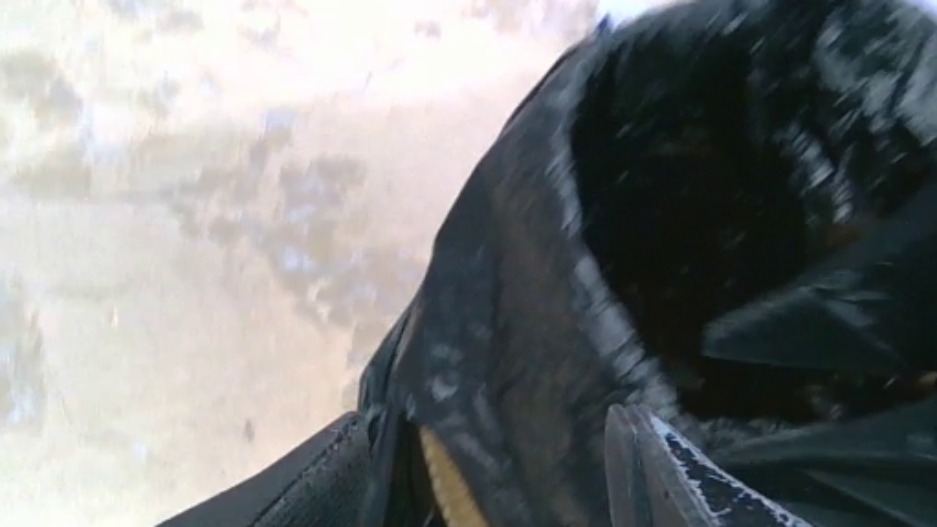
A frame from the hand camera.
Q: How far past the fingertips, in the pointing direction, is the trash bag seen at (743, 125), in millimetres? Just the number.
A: 182
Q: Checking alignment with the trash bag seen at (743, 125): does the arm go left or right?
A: right
